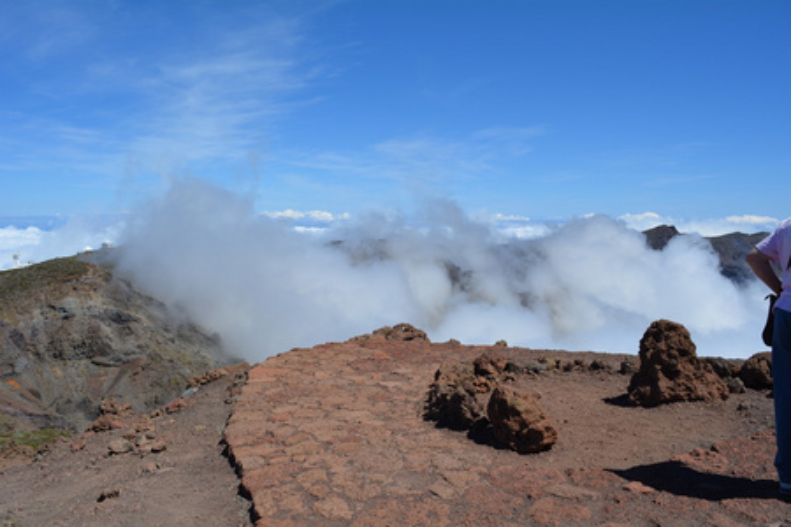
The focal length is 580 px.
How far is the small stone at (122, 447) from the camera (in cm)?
646.9
